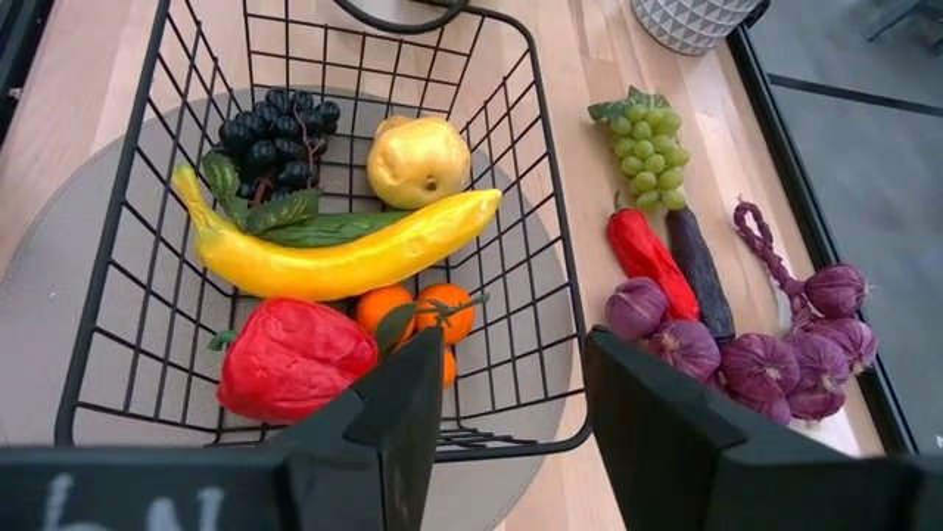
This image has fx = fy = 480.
how far is the red pepper seen at (295,359) away from the gripper tips
(in centimetres) Answer: 18
To reach the yellow pear-shaped fruit seen at (416,160), how far do I go left or right, up or down, forward or back (centimetres)? Use signs: + is left and up and forward. Answer: [+5, +1, +24]
how much do we shift the wrist sideways to center the fingers on the banana seen at (348,251)
(in centimetres) Use signs: + is left. Answer: +8
In gripper-forward terms, how far away is the banana seen at (348,251) from the tips (centimetres)? Answer: 17
